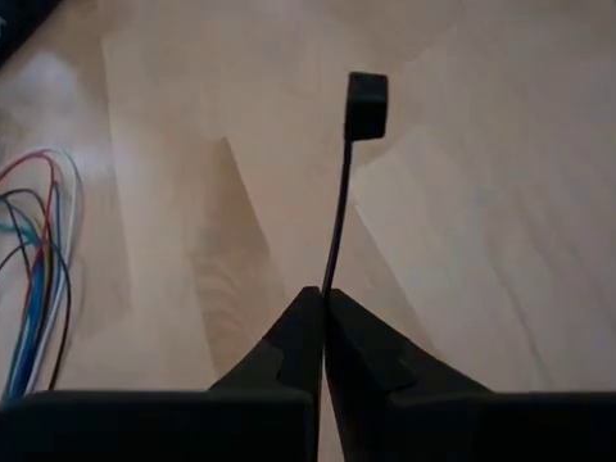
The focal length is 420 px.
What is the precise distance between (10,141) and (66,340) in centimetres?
27.9

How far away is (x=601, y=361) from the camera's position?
4.57 inches

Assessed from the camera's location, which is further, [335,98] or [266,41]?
[266,41]

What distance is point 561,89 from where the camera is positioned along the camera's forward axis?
153 millimetres

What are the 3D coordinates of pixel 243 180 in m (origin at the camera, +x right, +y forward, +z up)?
(-0.034, 0.216, 0.026)

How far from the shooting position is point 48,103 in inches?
15.52

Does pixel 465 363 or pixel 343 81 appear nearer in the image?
pixel 465 363

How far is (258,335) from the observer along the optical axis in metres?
0.172

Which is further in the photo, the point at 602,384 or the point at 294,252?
the point at 294,252

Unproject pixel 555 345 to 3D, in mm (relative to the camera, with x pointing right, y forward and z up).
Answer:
(71, 122, -33)

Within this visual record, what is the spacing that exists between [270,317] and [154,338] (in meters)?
0.068

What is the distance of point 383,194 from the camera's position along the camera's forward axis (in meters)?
0.171

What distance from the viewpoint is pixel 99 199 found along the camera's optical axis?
27.9cm

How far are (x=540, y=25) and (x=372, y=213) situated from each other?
9.9 centimetres

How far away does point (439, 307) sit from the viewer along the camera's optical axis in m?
0.142

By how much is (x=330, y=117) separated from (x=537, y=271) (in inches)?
4.54

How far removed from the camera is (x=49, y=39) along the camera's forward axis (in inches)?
18.34

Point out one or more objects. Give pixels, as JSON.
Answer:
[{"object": "cables", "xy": [34, 268]}]
